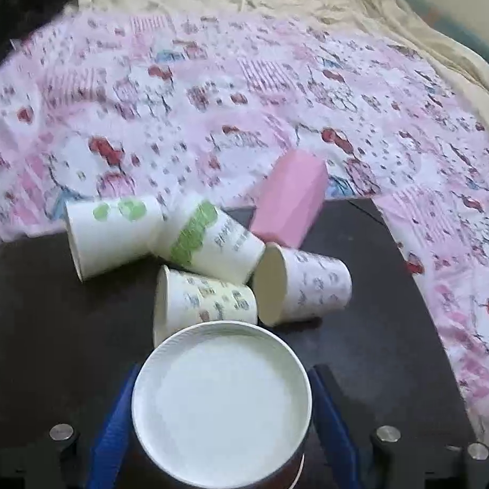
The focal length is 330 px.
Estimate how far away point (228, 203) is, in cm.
37.1
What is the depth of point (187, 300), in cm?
23.1
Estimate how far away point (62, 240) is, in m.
0.302
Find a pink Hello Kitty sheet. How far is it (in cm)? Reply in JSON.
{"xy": [108, 104], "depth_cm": 40.2}
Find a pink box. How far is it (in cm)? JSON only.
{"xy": [291, 200], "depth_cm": 30.7}
